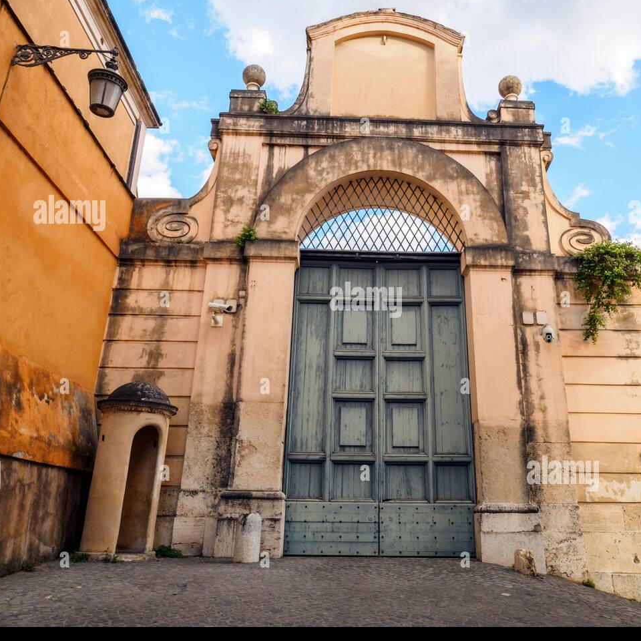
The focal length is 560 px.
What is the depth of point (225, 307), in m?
7.645
